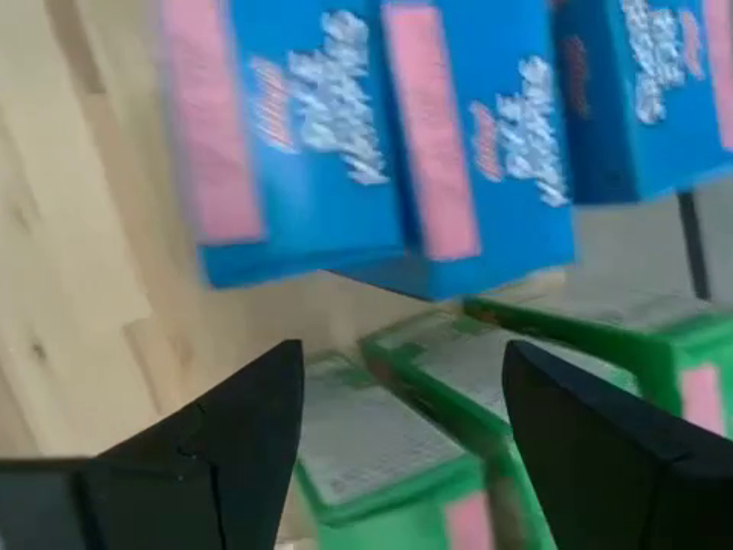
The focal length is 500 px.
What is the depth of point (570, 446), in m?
0.078
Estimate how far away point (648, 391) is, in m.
0.149
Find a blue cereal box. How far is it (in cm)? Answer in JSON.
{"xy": [274, 63], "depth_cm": 9.5}
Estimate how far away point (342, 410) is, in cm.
15.9
